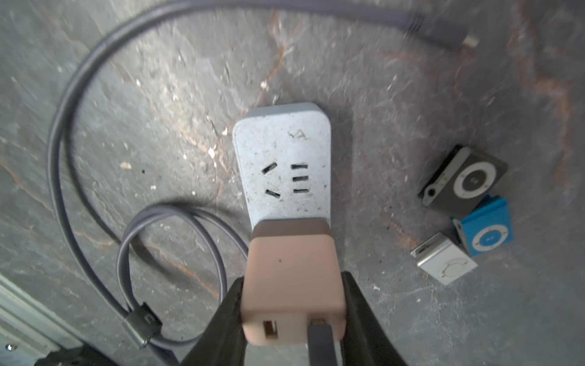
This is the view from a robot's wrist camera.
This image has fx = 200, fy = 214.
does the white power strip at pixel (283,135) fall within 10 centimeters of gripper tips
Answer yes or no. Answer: Yes
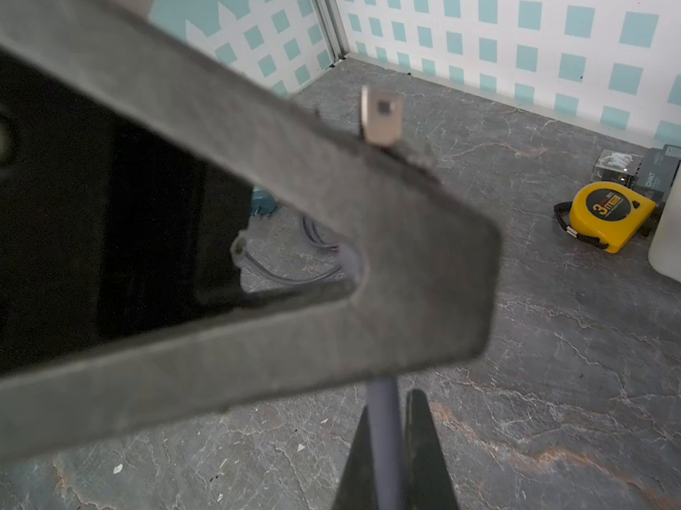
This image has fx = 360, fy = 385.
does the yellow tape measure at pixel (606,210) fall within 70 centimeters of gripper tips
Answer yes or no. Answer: Yes
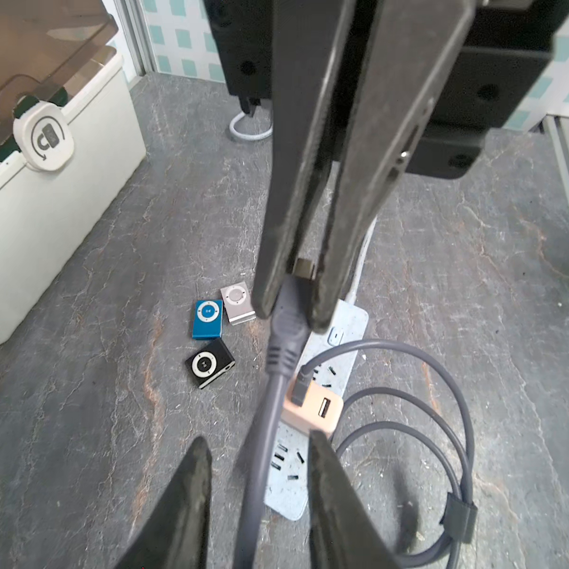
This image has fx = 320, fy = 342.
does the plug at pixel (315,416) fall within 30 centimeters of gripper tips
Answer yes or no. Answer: Yes
